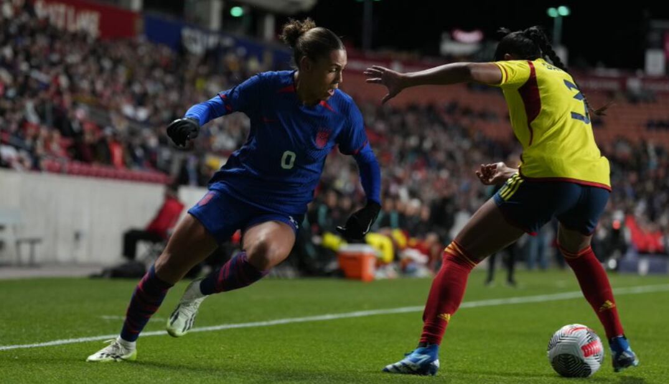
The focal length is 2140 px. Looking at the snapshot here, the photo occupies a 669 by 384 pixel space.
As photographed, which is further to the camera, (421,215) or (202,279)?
(421,215)

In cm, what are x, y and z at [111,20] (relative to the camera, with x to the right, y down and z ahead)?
(-698, -535, 6700)

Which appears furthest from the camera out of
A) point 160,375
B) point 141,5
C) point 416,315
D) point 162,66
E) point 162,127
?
point 141,5

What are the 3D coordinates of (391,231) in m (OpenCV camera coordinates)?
(1.11, 0.77, 41.41)

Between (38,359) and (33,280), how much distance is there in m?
16.7

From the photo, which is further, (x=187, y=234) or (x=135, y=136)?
(x=135, y=136)

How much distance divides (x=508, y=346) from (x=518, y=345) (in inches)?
14.7

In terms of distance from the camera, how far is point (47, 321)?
17594 millimetres

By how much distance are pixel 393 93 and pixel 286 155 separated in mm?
1337

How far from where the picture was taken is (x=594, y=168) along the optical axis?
11805mm

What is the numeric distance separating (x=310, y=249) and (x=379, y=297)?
925 cm

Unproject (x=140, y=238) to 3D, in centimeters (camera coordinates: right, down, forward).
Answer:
(-313, 75, 3472)

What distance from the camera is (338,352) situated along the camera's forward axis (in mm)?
14273

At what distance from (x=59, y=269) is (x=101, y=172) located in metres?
5.71

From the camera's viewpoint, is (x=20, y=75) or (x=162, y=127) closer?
(x=20, y=75)

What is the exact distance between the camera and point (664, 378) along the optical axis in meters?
12.4

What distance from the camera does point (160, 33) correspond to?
71.6 m

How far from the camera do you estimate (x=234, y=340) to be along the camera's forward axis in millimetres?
15383

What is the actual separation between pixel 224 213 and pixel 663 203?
68544 mm

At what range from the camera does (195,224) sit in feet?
37.6

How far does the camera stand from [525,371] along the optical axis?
41.9 ft

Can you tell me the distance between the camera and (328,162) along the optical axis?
59.8 meters

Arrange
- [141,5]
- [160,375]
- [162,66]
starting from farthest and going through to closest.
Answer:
[141,5] → [162,66] → [160,375]
